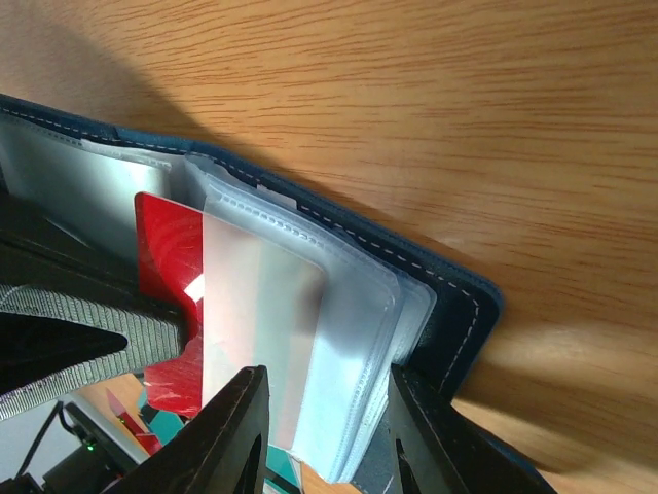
viewer distance to the spot at [449, 80]	2.4 inches
viewer distance to the spot at [58, 298]	4.1 inches
viewer distance to the spot at [194, 265]	4.2 inches
viewer distance to the spot at [140, 285]	4.5 inches
viewer distance to the spot at [326, 298]	3.6 inches
viewer distance to the spot at [55, 213]	5.2 inches
the spot at [185, 34] range from camera	3.6 inches
d(the spot at [326, 298], the spot at [449, 80])	2.1 inches
